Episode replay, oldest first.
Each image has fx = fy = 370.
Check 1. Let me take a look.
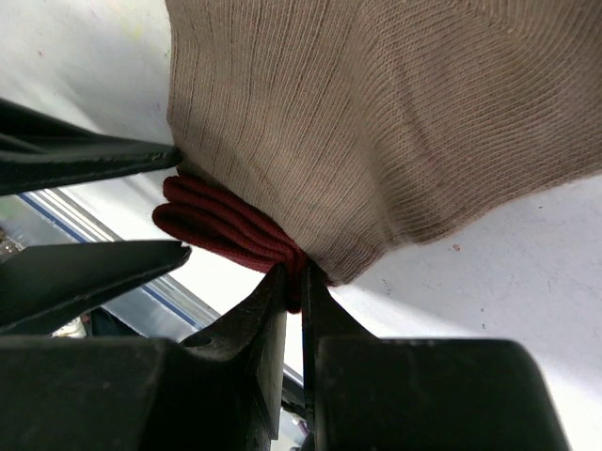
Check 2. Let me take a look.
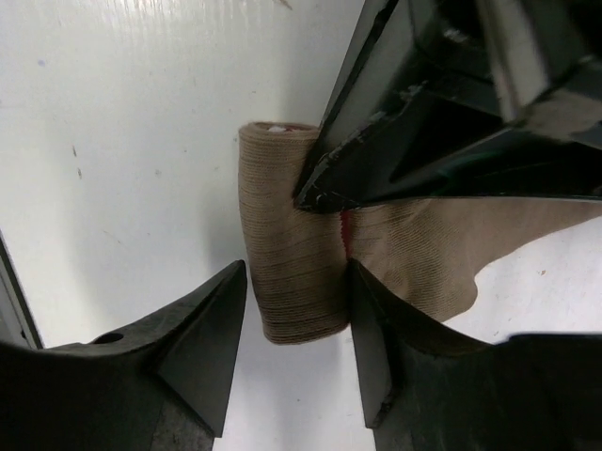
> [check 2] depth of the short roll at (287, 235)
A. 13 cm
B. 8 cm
A.
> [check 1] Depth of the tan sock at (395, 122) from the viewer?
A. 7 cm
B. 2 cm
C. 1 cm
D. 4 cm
A.
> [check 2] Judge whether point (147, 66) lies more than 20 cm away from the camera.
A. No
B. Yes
A.
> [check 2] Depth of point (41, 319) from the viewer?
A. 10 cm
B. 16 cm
B.
